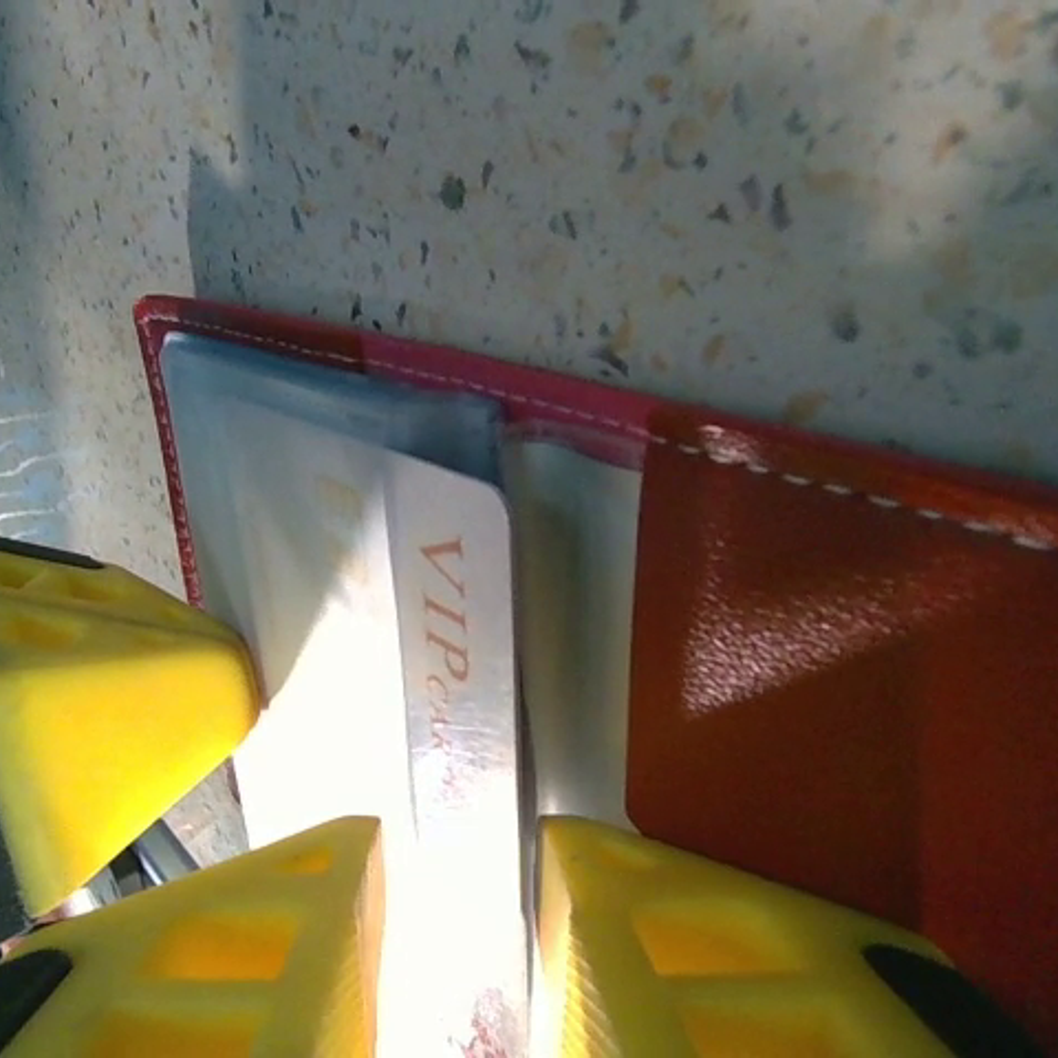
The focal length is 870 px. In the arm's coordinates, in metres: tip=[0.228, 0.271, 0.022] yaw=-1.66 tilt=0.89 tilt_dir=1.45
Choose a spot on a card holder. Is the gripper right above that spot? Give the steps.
Card holder: pixel (887, 682)
Spot straight below the gripper: (491, 838)
Offset right in the picture ≈ 0.034 m
Offset up in the picture ≈ 0.035 m
Picture right, in the arm's axes = (cos(yaw), sin(yaw)) = (cos(-1.66), sin(-1.66)) = (-0.089, -0.996)
Picture up, in the arm's axes = (-sin(yaw), cos(yaw)) = (0.996, -0.089)
Move = offset right × picture right + offset up × picture up = 0.034 × (-0.089, -0.996) + 0.035 × (0.996, -0.089) = (0.032, -0.037) m
New position = tip + move = (0.228, 0.271) + (0.032, -0.037) = (0.260, 0.234) m
Distance to move = √(0.032² + (-0.037)²) = 0.049 m
Lined up (within 0.02 m)? 0.049 ≥ 0.02, so no
